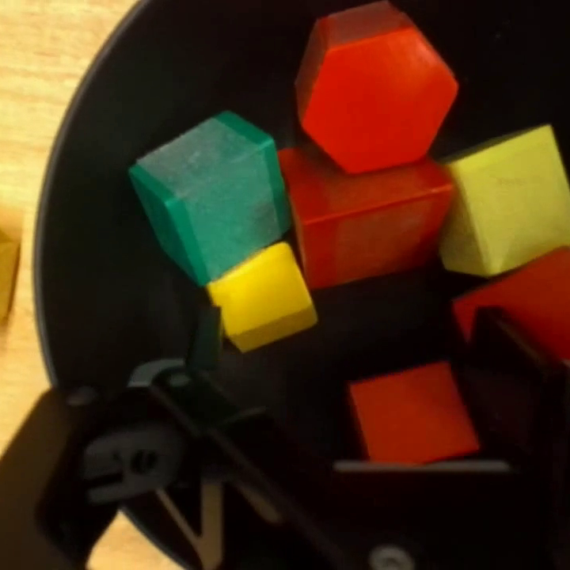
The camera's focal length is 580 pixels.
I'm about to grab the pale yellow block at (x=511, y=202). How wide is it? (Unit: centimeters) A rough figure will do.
3 centimeters
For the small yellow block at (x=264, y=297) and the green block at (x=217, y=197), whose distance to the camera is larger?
The small yellow block
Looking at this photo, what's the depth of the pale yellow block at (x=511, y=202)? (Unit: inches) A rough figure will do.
6 inches
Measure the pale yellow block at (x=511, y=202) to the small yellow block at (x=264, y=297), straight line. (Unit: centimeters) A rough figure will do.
7 centimeters
